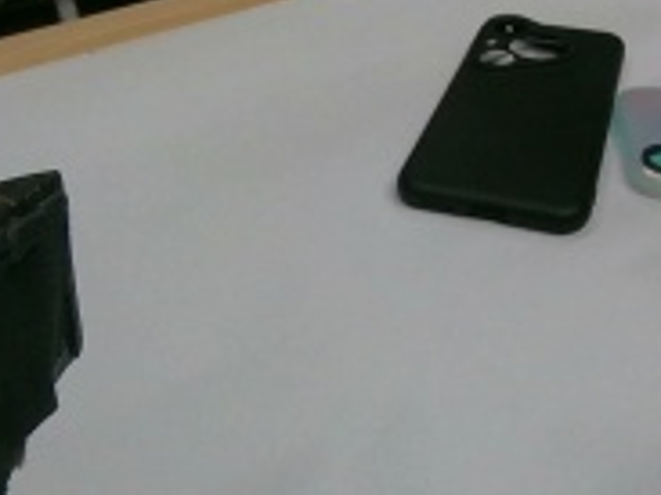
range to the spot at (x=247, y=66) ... 41.6 centimeters
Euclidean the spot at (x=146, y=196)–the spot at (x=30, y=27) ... 175.4 centimeters
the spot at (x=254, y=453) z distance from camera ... 23.4 centimeters
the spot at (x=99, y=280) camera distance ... 29.8 centimeters
